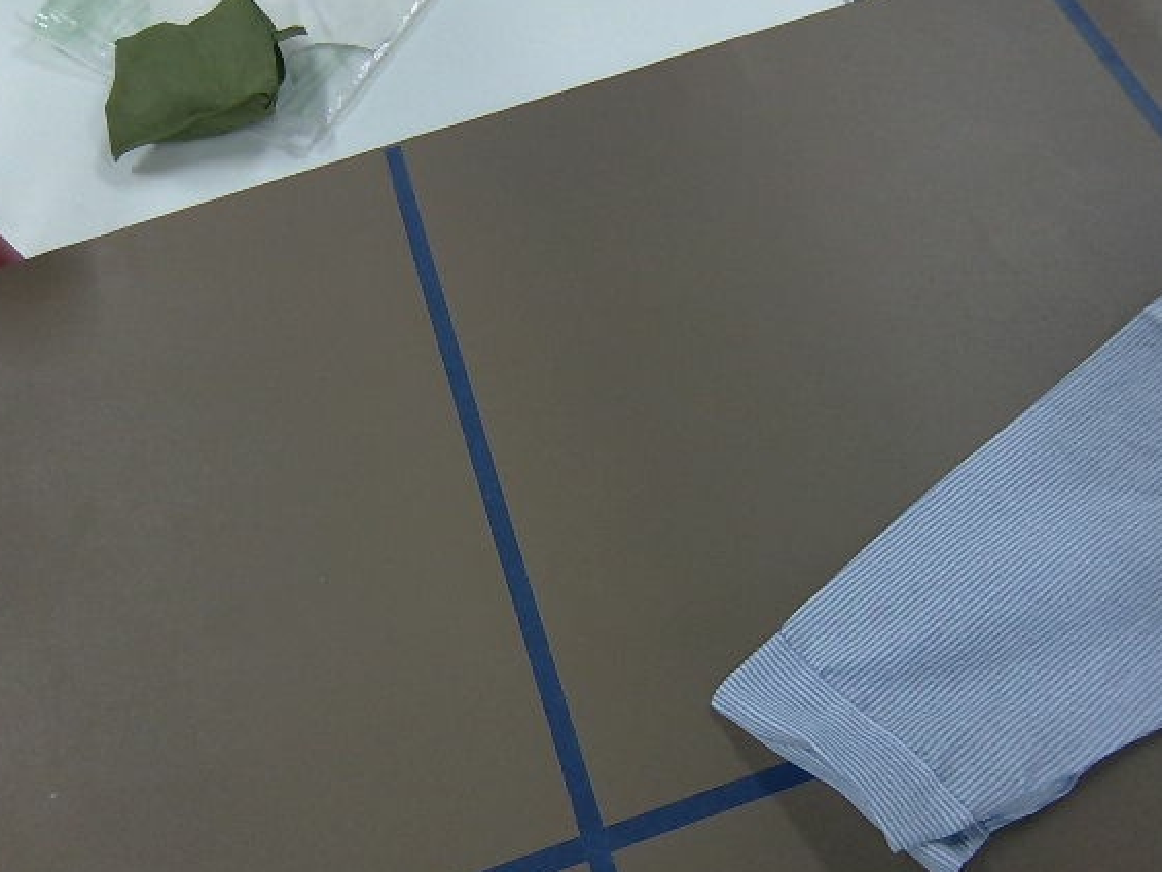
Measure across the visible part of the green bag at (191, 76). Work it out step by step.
Real size: about 12.8 cm
Endpoints: (106, 108), (276, 46)
Apparent size = sqrt((276 - 106)^2 + (108 - 46)^2) = 181 px
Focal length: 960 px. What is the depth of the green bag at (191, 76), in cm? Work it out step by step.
Distance from the camera = focal length * real size / apparent size = 960 * 12.8 / 181 = 67.9 cm
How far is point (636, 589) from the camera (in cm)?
43.3
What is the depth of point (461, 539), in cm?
44.9
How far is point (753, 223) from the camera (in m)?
0.510
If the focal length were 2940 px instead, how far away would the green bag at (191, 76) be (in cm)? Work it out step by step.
Distance from the camera = focal length * real size / apparent size = 2940 * 12.8 / 181 = 207.9 cm
